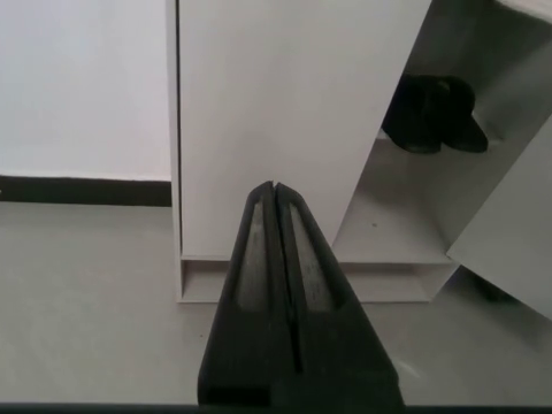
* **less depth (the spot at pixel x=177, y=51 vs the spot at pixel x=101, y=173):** the spot at pixel x=177, y=51
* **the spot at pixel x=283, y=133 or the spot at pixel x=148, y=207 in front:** the spot at pixel x=283, y=133
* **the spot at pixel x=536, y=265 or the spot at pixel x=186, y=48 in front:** the spot at pixel x=186, y=48
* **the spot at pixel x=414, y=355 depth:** 0.676 metres
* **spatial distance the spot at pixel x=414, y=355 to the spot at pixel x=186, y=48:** 0.618 metres
